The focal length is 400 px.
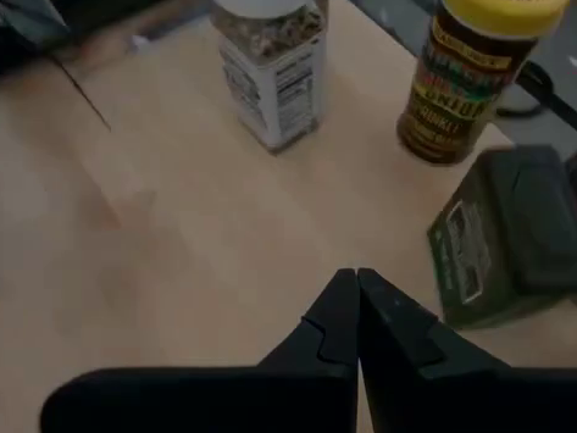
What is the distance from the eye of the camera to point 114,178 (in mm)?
417

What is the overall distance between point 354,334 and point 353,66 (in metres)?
0.237

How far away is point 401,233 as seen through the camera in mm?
215

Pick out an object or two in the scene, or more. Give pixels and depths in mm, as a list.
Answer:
- white-lidded jar [273, 64]: 175 mm
- yellow-lidded jar [481, 70]: 162 mm
- dark green tin [511, 234]: 125 mm

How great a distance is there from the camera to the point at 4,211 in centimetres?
40.9

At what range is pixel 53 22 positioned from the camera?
1.588 ft

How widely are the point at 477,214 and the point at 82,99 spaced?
461 millimetres

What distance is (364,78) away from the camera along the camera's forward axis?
26.2cm

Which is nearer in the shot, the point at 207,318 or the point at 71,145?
the point at 207,318

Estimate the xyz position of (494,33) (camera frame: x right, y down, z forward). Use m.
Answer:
(0.079, -0.070, 0.145)

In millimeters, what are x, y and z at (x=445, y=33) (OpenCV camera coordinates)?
(66, -76, 160)

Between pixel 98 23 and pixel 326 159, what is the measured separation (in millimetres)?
416

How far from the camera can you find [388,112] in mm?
249

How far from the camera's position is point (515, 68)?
16.3cm

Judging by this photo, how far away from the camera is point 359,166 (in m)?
0.234

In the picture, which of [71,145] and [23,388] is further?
[71,145]
